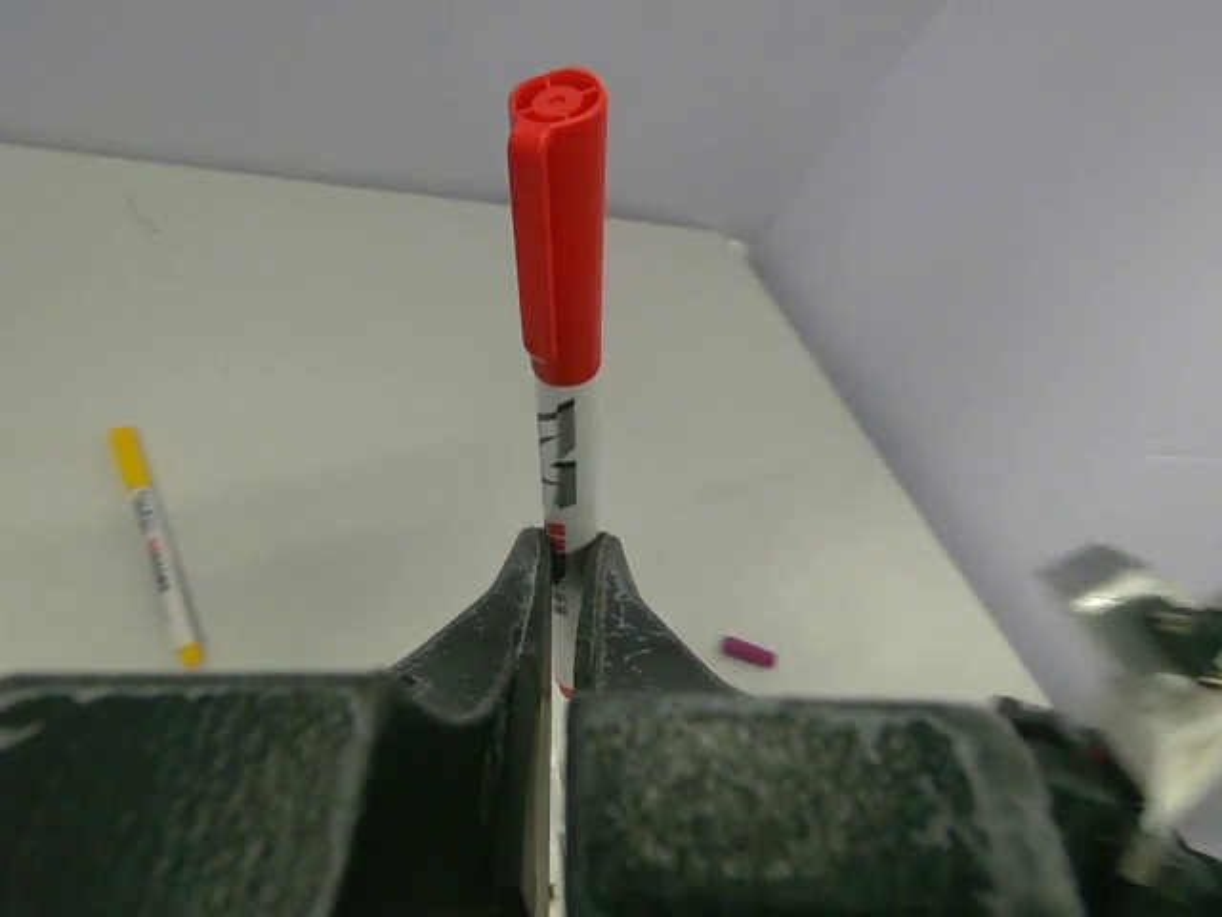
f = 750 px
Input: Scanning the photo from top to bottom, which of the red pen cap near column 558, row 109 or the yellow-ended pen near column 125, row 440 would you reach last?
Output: the yellow-ended pen
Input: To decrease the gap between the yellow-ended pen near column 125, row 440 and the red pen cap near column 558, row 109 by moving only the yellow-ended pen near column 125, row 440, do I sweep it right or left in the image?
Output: right
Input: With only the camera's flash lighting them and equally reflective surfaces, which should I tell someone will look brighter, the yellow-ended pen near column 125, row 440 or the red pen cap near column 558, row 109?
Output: the red pen cap
